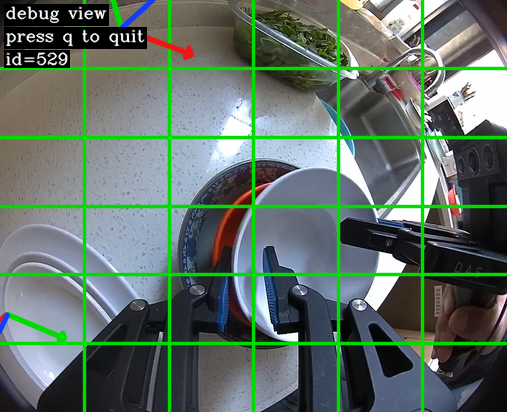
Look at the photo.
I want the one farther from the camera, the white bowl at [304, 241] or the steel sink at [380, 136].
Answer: The steel sink
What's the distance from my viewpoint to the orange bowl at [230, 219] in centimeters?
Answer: 14.0 cm
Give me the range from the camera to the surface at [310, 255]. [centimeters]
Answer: 16.4 cm
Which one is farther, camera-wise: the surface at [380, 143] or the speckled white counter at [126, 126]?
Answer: The surface at [380, 143]
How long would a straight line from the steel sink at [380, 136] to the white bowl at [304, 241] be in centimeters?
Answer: 101.5 cm
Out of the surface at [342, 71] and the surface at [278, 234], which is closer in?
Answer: The surface at [278, 234]
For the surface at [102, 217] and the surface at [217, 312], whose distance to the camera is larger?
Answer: The surface at [102, 217]
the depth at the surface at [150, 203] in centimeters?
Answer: 16.9 cm
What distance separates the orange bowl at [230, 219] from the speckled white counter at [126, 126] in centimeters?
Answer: 16.6 cm
